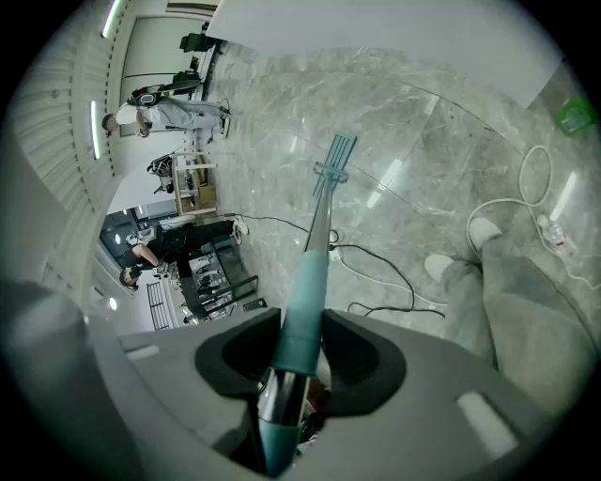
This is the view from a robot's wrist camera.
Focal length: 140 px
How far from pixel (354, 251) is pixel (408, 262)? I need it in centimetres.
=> 23.7 centimetres
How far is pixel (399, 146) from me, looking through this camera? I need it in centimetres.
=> 38.4 centimetres
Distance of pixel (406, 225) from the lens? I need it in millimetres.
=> 445 millimetres
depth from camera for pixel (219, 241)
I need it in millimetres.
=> 2117 millimetres
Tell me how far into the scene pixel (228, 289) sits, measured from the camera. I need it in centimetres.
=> 140.1 centimetres
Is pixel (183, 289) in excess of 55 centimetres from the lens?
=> Yes
